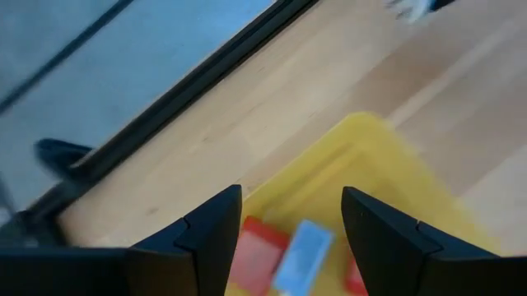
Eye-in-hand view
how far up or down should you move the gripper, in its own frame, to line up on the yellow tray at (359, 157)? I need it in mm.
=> You'd move 38 mm down.
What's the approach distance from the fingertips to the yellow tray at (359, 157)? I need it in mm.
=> Roughly 142 mm.
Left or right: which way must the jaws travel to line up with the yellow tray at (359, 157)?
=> Pretty sure it's right.
